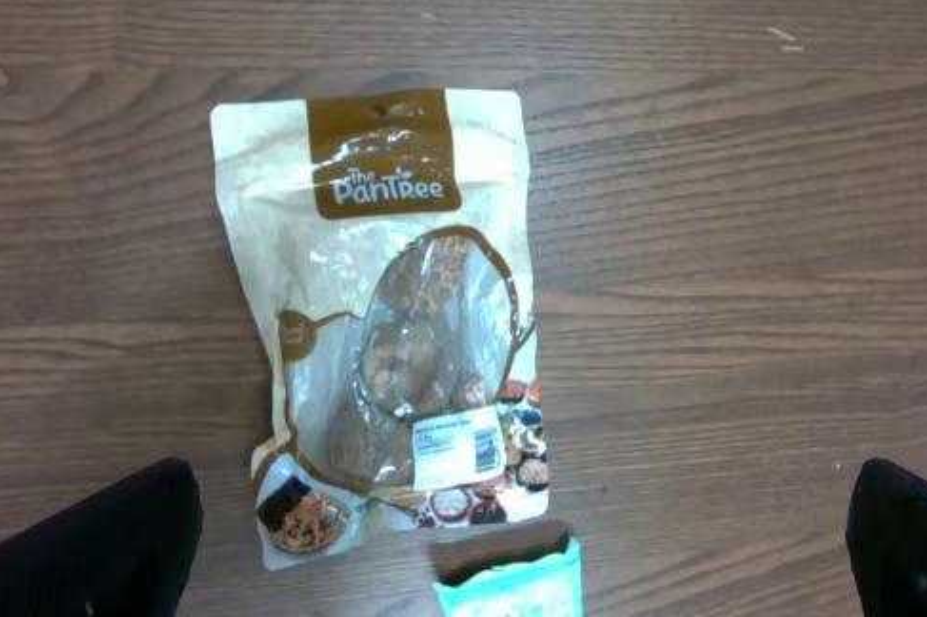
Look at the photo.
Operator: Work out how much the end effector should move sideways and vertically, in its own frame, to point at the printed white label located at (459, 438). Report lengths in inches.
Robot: 1.1 in left, 5.5 in down
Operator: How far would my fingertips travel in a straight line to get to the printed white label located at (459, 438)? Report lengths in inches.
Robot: 8.9 in
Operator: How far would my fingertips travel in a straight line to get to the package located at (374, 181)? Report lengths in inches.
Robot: 8.9 in
